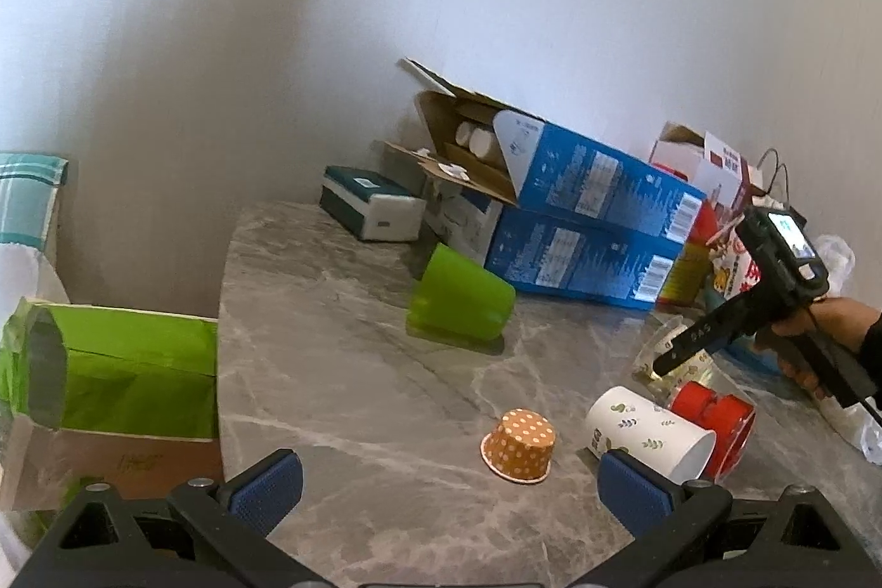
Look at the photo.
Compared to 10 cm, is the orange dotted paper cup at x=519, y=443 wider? No.
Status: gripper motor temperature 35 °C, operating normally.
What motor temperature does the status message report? The reported motor temperature is 35 °C.
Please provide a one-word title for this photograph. Tabletop
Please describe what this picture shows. A gripper faces a marbled table holding several cups and boxes, while a person's hand at the right holds a black device with a small screen.
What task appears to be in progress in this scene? Picking up or tidying tabletop items.
